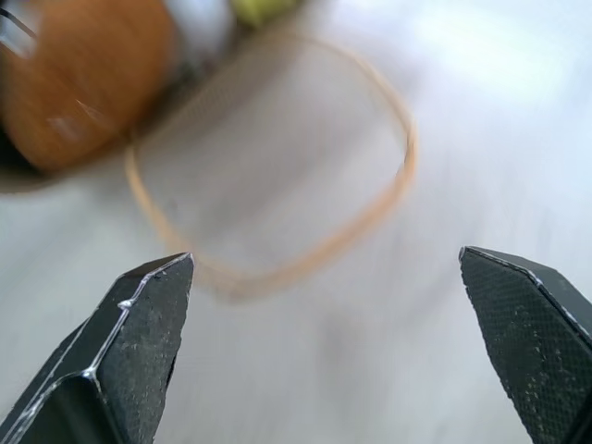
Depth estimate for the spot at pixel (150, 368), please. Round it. roughly 7 centimeters
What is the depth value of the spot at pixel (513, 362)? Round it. roughly 8 centimeters
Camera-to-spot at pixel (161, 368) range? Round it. roughly 8 centimeters
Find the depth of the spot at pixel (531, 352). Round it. roughly 7 centimeters
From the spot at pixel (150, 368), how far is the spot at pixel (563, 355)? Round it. roughly 8 centimeters
